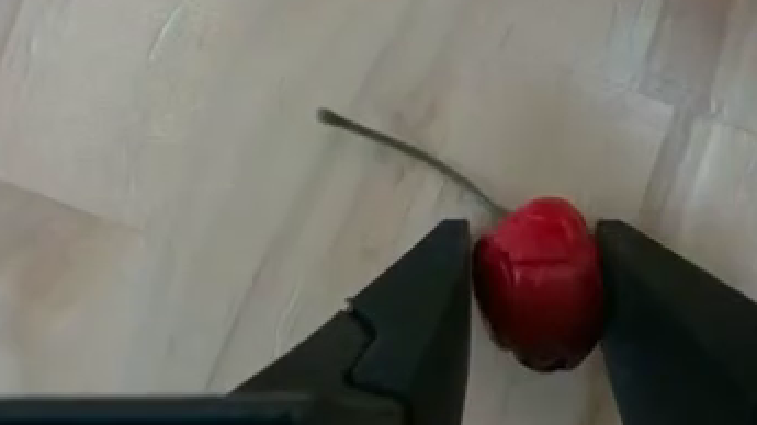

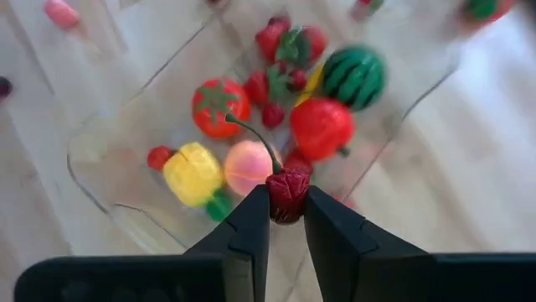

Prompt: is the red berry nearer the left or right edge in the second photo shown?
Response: left

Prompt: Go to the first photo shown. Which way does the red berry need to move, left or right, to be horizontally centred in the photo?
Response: left

